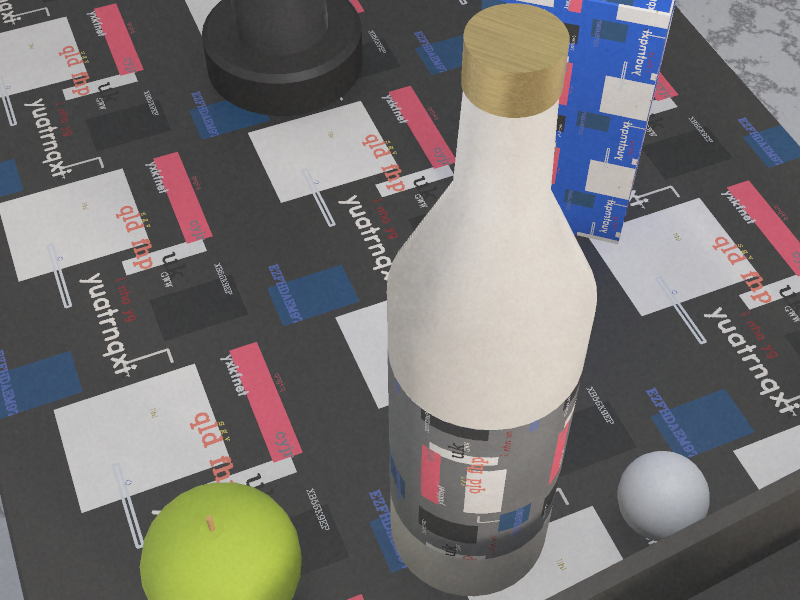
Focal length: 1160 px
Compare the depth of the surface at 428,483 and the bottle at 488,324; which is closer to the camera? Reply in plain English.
The bottle at 488,324 is the nearer one.
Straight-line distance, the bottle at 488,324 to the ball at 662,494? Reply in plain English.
Around 189 millimetres.
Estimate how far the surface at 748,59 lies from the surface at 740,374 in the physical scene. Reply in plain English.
That's roughly 1173 millimetres.
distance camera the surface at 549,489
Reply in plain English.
490 millimetres or so.
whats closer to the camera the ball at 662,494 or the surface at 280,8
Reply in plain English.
The ball at 662,494 sits closer.
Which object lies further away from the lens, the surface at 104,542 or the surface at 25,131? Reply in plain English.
It's the surface at 25,131.
